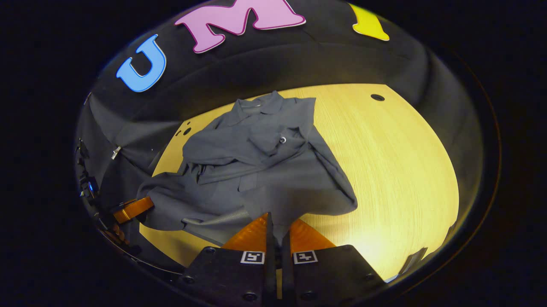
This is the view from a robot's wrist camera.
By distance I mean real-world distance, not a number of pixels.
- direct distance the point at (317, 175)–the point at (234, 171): 17.9cm.
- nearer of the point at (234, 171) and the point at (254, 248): The point at (254, 248).
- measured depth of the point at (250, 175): 29.6cm.
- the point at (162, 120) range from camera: 60.6cm.
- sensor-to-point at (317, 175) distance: 25.3cm.
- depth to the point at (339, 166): 23.8cm.
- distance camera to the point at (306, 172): 26.4cm.
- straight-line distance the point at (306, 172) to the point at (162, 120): 88.1cm.
